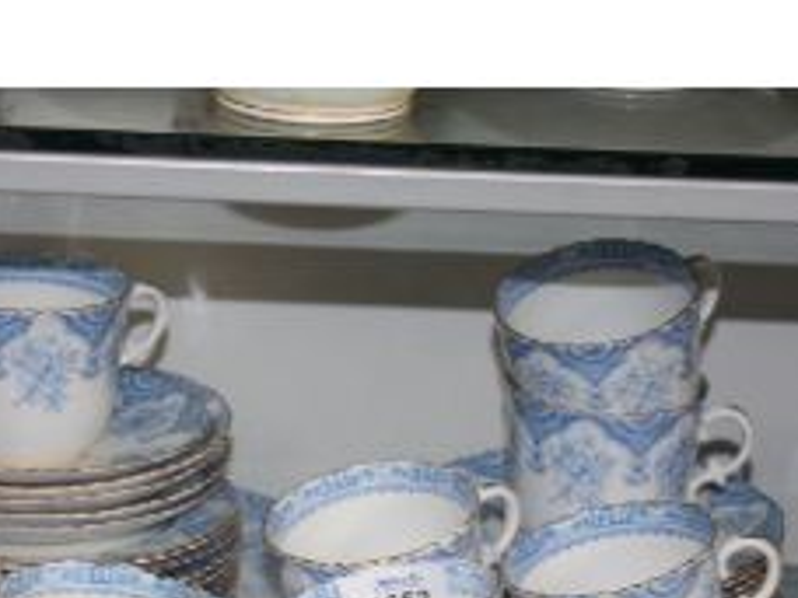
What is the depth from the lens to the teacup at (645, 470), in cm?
130.8
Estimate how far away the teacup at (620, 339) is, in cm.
132.7
